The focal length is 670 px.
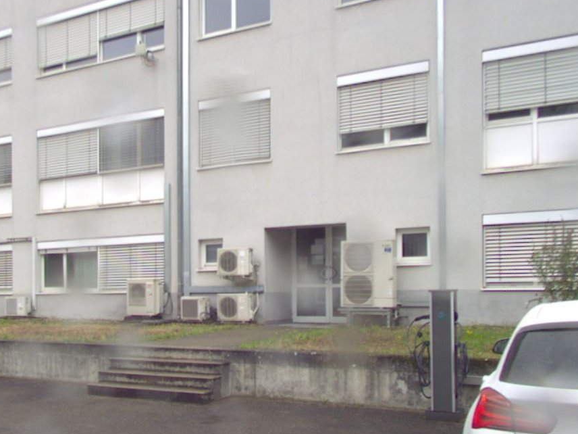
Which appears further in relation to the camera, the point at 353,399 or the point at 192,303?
the point at 192,303

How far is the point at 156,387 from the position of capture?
9250mm

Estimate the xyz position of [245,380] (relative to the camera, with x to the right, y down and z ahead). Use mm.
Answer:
(-603, 2218, 9351)

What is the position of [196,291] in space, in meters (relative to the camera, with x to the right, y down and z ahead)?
(-2.20, 1.71, 15.91)

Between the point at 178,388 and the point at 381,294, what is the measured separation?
581cm

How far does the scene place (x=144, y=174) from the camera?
671 inches

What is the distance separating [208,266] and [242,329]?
2.74m

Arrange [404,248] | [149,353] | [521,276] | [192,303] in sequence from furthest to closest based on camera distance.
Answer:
1. [192,303]
2. [404,248]
3. [521,276]
4. [149,353]

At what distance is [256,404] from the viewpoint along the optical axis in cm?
905

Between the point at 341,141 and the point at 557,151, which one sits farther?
the point at 341,141

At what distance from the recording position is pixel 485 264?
13.7m

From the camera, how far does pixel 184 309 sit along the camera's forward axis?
610 inches

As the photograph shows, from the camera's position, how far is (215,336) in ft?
39.8

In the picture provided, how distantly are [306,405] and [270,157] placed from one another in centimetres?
775

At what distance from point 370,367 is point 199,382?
229 centimetres

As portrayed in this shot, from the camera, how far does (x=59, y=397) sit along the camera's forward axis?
9.29 metres

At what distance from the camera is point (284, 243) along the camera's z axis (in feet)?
54.0

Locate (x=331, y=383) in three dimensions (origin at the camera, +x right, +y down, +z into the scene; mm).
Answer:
(546, 2117, 8875)

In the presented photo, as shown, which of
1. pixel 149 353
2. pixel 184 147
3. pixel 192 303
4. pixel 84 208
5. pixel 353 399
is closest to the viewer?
pixel 353 399

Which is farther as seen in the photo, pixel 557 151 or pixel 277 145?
pixel 277 145

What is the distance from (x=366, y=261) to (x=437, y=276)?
140cm

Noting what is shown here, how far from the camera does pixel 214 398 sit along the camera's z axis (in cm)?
881

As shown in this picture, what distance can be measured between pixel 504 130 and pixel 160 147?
307 inches
